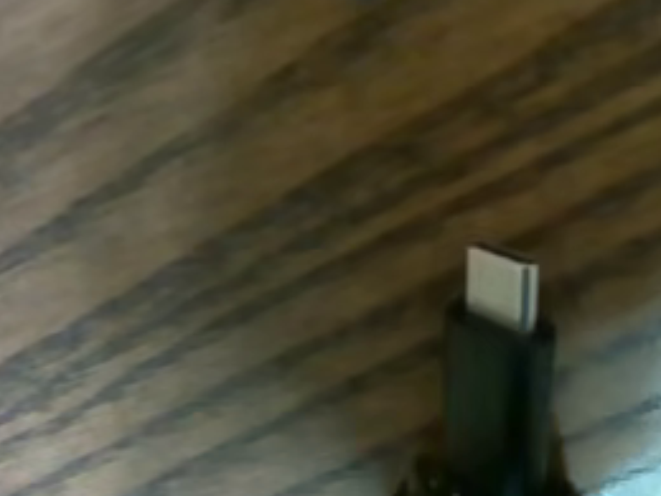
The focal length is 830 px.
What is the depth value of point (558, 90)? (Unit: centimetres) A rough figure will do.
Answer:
8 centimetres or so.
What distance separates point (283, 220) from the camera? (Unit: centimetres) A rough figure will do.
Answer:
Looks like 9 centimetres.
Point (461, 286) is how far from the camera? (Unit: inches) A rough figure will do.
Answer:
That's 3 inches.
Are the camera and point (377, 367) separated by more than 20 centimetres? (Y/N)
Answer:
N.
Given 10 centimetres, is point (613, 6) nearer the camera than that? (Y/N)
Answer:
Y.
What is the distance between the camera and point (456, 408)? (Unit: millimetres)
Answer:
I'd estimate 89 millimetres.
